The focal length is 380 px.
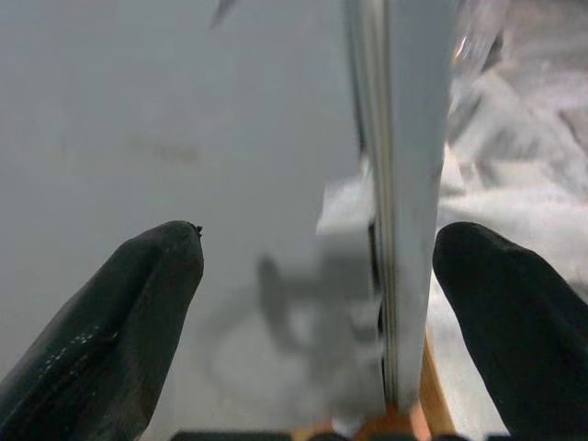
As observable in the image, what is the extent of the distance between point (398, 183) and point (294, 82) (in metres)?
0.066

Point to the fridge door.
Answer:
(405, 184)

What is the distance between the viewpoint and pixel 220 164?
0.518 feet

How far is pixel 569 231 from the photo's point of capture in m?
0.924

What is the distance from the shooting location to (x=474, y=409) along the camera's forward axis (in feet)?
2.334

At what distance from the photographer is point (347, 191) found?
17.0 centimetres

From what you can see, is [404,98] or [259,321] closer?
[404,98]

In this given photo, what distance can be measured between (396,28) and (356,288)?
161 millimetres

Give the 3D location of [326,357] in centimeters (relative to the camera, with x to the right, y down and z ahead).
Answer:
(2.7, 12.4, 33.2)

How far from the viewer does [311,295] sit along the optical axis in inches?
9.53

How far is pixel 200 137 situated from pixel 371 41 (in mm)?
72

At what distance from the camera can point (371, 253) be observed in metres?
0.208

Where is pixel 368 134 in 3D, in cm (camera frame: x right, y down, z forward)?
(2.9, -3.3, 14.8)

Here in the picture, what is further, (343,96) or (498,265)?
(343,96)

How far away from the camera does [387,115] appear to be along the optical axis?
0.139m

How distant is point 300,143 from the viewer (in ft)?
0.495

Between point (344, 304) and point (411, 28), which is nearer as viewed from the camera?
point (411, 28)

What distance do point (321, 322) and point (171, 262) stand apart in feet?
0.681
